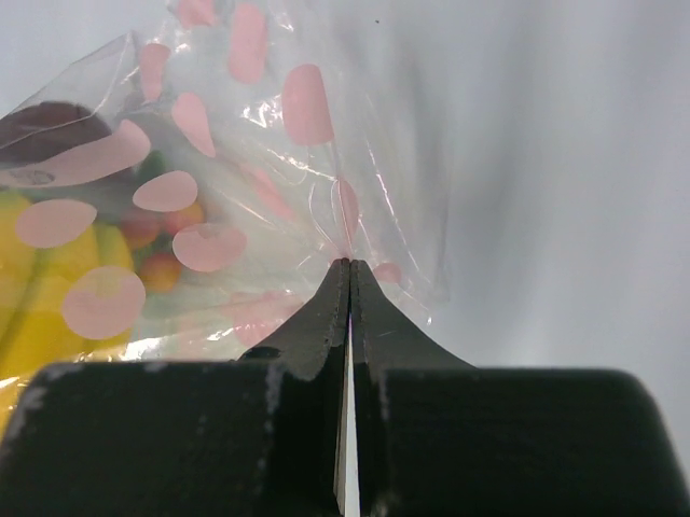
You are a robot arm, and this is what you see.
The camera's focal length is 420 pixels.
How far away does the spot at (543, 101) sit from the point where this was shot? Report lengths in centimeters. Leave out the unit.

18.6

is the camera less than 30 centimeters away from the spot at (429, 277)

Yep

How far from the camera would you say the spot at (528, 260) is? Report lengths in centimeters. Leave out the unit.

19.6

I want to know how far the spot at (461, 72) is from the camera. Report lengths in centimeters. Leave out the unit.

19.8

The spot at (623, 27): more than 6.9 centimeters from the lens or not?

Yep

